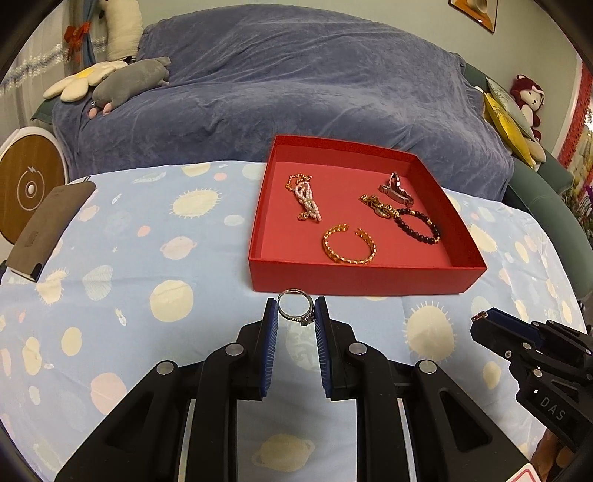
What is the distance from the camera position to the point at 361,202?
30.4cm

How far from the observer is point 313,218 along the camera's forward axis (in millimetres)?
274

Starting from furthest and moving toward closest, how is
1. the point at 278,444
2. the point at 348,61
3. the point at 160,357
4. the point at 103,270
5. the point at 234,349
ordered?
the point at 348,61 → the point at 103,270 → the point at 160,357 → the point at 278,444 → the point at 234,349

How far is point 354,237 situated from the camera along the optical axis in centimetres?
26.0

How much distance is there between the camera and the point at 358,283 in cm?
19.1

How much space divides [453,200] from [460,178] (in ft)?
1.997

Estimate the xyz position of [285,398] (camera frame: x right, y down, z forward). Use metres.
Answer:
(-0.009, 0.113, 0.147)

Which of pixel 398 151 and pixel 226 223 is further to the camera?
pixel 398 151

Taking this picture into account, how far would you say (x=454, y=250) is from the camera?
0.238 m

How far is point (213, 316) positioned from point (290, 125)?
66.8cm

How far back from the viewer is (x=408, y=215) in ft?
0.976

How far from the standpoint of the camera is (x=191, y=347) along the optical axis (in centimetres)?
16.3

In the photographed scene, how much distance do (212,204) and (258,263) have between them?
148 mm

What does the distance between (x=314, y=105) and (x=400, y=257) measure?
63.2cm

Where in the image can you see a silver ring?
(295, 307)

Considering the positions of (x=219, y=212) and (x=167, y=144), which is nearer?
(x=219, y=212)

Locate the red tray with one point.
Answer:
(365, 277)

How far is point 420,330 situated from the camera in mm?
192

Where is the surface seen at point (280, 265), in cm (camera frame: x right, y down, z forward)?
(-1.3, 1.2, 17.2)
